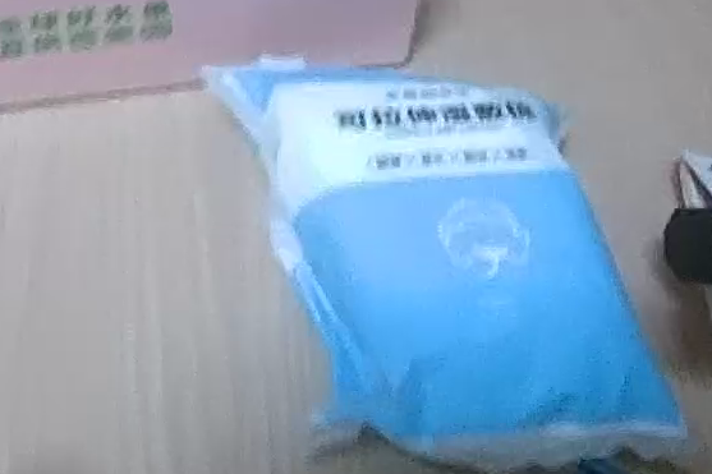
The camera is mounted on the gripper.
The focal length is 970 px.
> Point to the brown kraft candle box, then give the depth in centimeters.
Not found.
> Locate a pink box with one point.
(73, 5)
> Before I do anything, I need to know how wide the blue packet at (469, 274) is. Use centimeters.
Roughly 6.6 cm.
